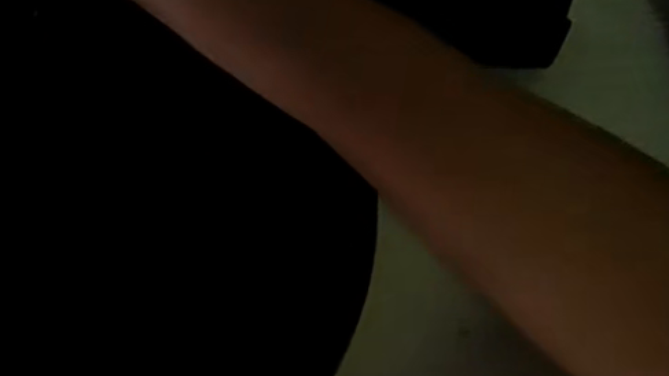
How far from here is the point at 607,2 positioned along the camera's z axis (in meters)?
0.395

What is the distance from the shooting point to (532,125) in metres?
0.267

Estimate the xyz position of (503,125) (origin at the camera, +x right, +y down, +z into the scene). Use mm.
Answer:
(56, -21, 268)

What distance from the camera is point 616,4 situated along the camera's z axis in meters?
0.392

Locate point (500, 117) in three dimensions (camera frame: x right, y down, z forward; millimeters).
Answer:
(55, -24, 267)

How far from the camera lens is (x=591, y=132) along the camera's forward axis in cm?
26.5

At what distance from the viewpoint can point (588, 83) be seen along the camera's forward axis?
0.383 m

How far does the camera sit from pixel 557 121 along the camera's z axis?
0.871ft

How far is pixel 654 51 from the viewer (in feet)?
1.234

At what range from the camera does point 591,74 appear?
1.260 ft

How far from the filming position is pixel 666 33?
14.83 inches
